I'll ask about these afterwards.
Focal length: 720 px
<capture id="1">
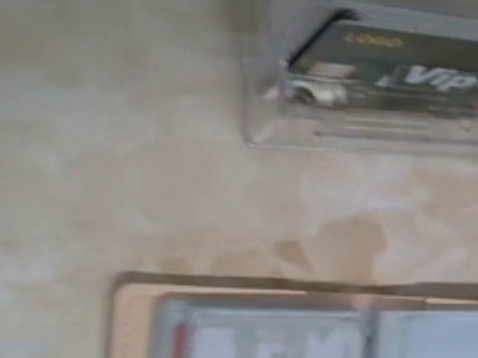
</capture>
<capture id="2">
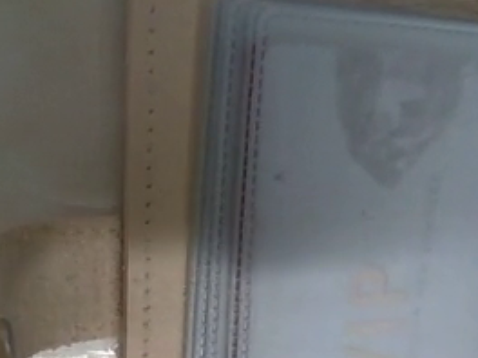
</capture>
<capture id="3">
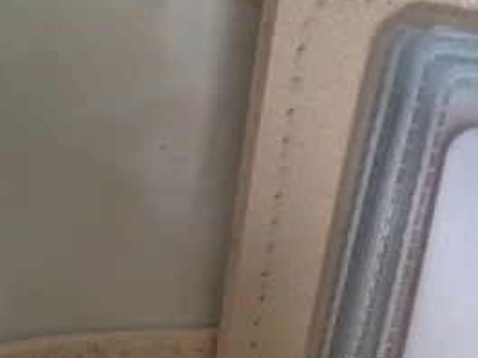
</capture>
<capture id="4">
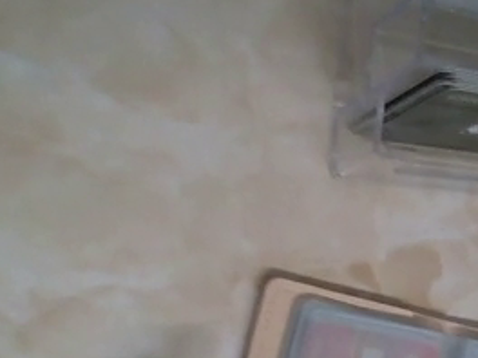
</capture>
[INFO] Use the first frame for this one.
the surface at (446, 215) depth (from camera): 10 inches
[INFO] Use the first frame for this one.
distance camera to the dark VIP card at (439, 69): 8 inches
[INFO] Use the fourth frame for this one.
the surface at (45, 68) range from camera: 9 inches
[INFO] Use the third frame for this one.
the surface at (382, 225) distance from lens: 3 inches
